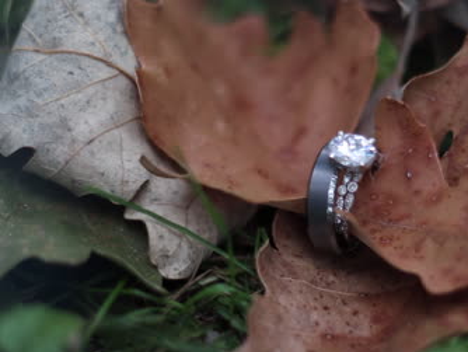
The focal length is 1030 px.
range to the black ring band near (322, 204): 0.207 meters
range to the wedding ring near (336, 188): 0.208 meters
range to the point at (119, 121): 0.219 meters
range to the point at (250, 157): 0.221 meters
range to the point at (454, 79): 0.223 meters
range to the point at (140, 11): 0.222 meters
